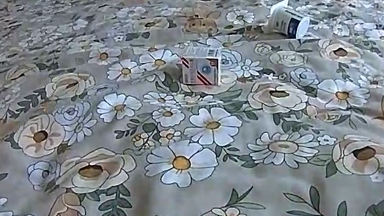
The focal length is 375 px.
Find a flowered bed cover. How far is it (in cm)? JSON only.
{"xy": [233, 158], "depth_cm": 42.4}
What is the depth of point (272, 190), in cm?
37.7
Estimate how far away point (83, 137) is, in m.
0.46
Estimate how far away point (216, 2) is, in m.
0.94
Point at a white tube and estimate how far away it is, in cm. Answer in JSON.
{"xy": [288, 19], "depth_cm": 67.3}
